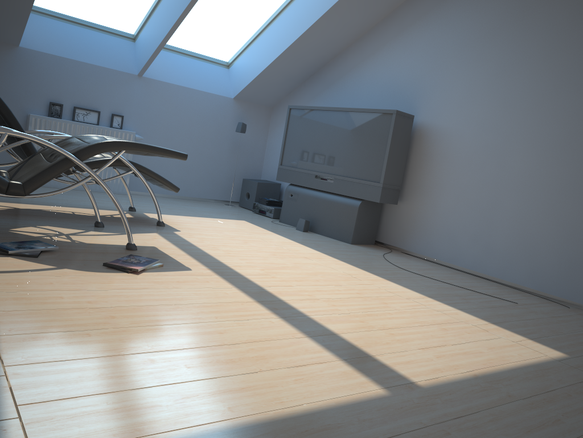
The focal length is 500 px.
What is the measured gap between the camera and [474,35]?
4.89 meters

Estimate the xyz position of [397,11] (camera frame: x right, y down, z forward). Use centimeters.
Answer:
(120, -235, 571)

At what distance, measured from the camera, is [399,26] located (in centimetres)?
567

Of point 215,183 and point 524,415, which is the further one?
point 215,183

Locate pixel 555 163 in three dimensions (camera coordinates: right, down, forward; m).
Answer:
(2.19, -0.46, 4.20)

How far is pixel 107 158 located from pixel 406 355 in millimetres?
3026

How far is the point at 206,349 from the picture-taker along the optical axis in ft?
6.34

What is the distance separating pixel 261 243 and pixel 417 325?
2028 millimetres

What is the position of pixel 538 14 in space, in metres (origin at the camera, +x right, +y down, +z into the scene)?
(2.15, -1.78, 4.40)

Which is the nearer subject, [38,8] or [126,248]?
[126,248]

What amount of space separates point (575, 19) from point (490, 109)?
37.9 inches

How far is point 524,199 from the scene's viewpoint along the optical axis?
14.4 feet

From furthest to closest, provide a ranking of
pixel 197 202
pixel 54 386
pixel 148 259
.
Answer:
pixel 197 202 > pixel 148 259 > pixel 54 386

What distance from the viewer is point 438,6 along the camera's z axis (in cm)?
525

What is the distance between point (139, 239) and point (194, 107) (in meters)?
3.52

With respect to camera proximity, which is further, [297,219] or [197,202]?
[197,202]

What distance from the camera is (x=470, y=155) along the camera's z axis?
4841 millimetres

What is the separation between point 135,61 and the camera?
639 centimetres

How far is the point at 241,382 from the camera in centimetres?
170

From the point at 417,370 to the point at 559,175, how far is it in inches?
112

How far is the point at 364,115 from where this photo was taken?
5411mm

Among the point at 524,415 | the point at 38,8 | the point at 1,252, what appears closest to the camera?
the point at 524,415

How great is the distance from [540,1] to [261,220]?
3.59 meters
